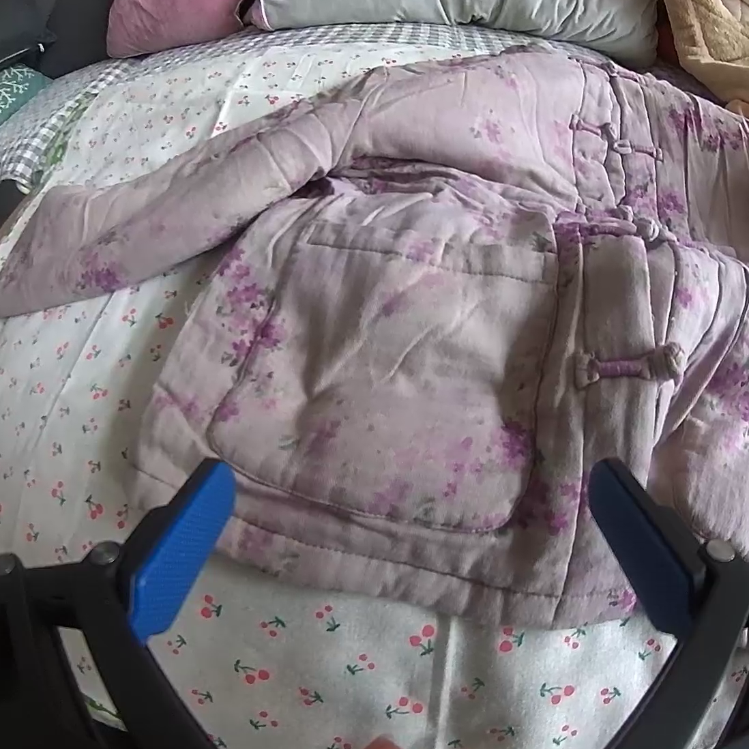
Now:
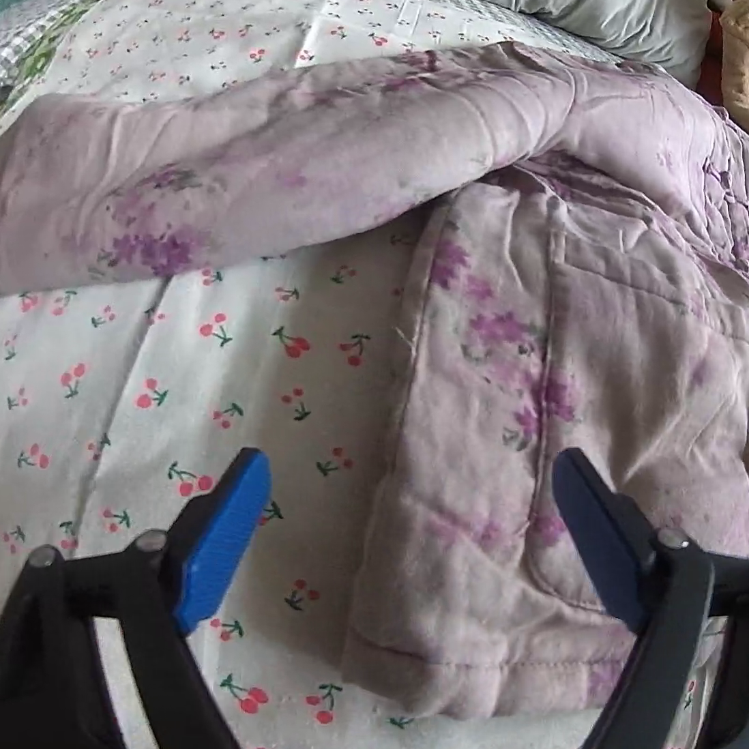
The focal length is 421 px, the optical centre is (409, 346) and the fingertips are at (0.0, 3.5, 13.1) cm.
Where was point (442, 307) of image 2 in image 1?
[214, 287]
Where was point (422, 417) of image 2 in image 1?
[178, 346]
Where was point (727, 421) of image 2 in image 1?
[443, 350]
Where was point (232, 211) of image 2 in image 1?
[132, 252]
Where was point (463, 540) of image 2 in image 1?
[172, 407]
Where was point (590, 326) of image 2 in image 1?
[301, 283]
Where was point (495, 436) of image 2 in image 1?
[216, 357]
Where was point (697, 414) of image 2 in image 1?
[385, 341]
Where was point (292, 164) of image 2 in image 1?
[158, 219]
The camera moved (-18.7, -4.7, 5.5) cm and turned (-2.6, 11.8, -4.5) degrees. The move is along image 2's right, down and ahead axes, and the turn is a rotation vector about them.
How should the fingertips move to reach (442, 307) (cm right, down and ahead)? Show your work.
In image 1: (214, 287)
Lens distortion: too large to triangulate
Depth: about 16.6 cm
Right of the camera = (x - centre x) * depth / focal length = (442 - 409) * 16.6 / 421 = 1.3 cm
Down from the camera = (y - centre y) * depth / focal length = (307 - 346) * 16.6 / 421 = -1.5 cm
From the fingertips = (right, down, depth) - fingertips = (1.3, -1.5, 16.6) - (0.0, 3.5, 13.1) = (1.3, -5.0, 3.5) cm
If I closed now, would that point be between the fingertips? no
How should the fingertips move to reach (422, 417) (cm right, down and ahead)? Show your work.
In image 1: (178, 346)
Lens distortion: too large to triangulate
Depth: about 13.9 cm
Right of the camera = (x - centre x) * depth / focal length = (422 - 409) * 13.9 / 421 = 0.4 cm
Down from the camera = (y - centre y) * depth / focal length = (417 - 346) * 13.9 / 421 = 2.3 cm
From the fingertips = (right, down, depth) - fingertips = (0.4, 2.3, 13.9) - (0.0, 3.5, 13.1) = (0.4, -1.2, 0.8) cm
If I closed now, would that point be between the fingertips? maybe
